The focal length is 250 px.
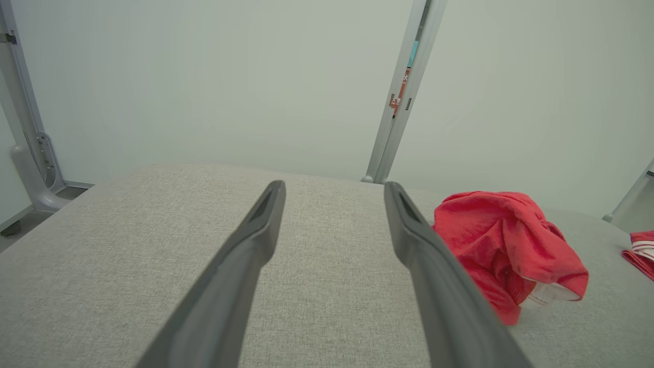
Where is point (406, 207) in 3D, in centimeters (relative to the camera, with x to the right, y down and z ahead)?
(2.9, 1.2, 9.2)

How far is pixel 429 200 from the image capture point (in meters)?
0.464

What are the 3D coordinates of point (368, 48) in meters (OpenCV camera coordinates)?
(0.107, -0.325, 0.637)

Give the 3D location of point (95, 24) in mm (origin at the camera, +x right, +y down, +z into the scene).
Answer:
(-568, -370, 579)

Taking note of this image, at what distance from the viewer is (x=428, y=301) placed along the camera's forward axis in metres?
0.064

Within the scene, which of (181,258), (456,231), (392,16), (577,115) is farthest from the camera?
(577,115)

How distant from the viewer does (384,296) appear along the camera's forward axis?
0.254 m

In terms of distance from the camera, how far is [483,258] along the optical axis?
9.98 inches

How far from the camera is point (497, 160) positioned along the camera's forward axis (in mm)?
799

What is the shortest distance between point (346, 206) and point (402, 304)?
16.9cm

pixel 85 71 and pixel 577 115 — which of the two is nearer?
pixel 85 71

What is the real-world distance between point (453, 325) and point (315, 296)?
0.680 ft

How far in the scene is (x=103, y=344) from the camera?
177 mm

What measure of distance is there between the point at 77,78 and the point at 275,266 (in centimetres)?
79.7

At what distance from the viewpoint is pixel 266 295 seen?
0.234 metres

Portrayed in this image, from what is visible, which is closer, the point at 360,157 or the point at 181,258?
the point at 181,258

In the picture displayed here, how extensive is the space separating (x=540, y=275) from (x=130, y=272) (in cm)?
35.9

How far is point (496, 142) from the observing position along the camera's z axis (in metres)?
0.770

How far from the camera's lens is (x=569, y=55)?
0.659 metres

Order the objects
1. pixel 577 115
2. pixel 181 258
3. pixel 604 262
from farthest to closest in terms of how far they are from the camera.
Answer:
pixel 577 115, pixel 604 262, pixel 181 258

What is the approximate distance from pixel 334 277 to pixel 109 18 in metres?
0.790

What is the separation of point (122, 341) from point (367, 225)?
0.917 ft

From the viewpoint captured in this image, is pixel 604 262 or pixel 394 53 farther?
pixel 394 53
